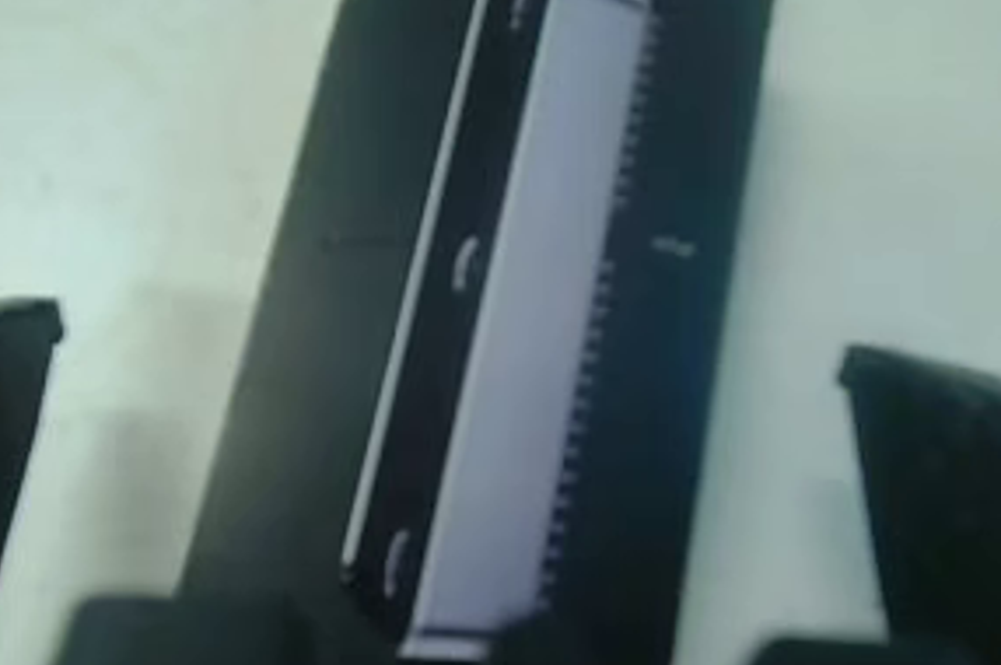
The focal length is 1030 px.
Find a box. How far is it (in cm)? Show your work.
Position in the image: (481, 362)
Edge pixels: (277, 231), (716, 351)
Apparent size = √((716 − 277)² + (351 − 231)²) = 455 px
Real size ≈ 5.3 cm
Distance = focal length × real size ÷ apparent size = 1030 × 5.3 ÷ 455 = 12.0 cm
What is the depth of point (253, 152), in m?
0.148
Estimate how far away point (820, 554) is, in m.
0.144
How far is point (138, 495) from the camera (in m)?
0.135
